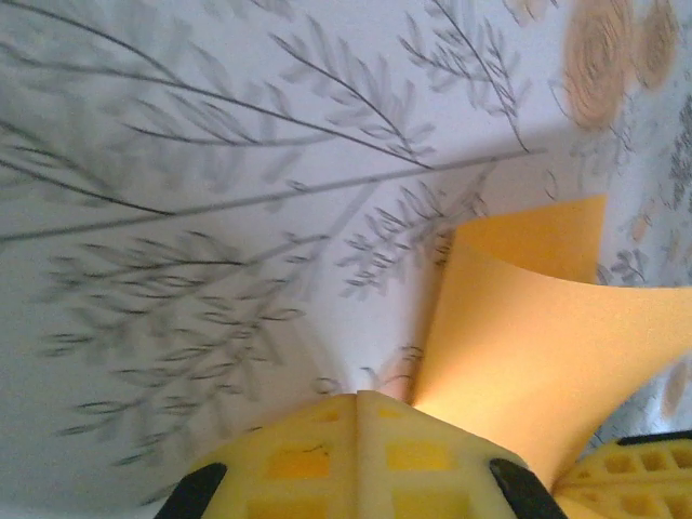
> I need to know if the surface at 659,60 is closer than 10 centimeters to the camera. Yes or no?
no
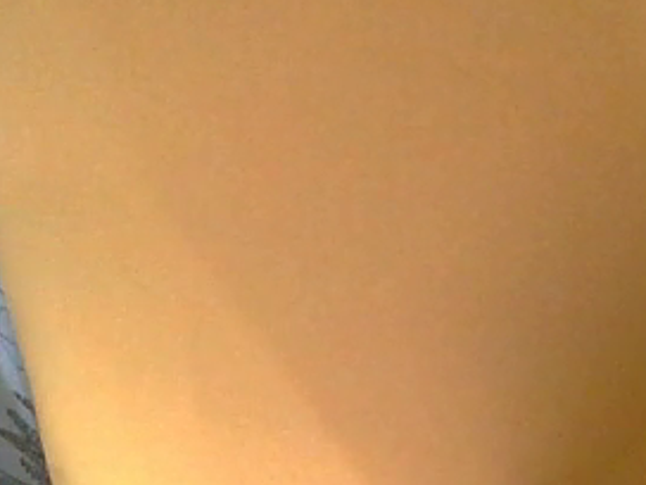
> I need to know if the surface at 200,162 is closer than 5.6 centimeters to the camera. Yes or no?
no
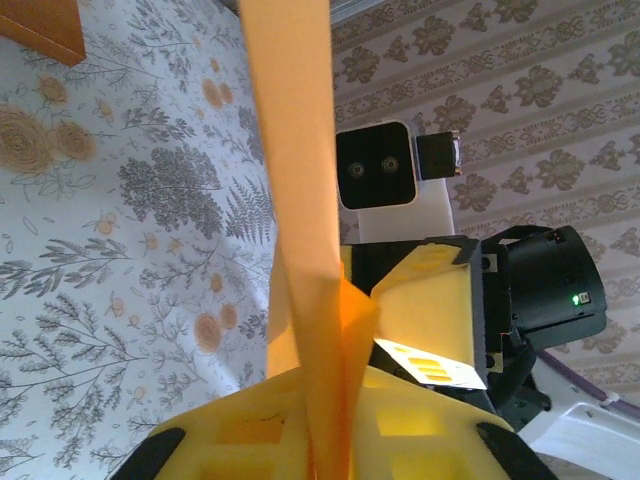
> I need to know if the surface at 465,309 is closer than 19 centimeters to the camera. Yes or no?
yes
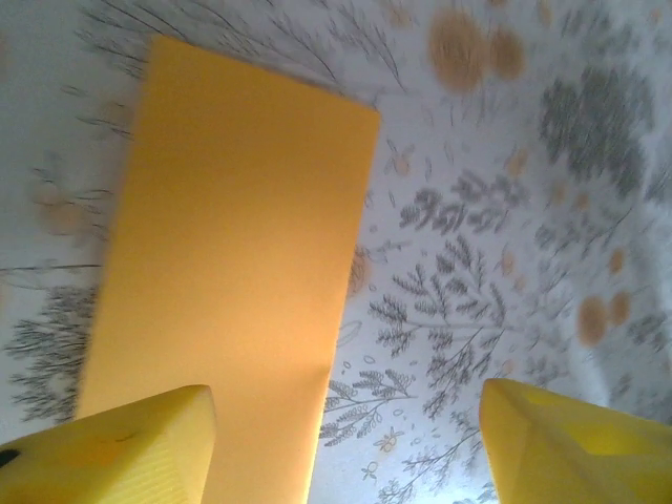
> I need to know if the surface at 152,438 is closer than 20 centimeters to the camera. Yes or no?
yes
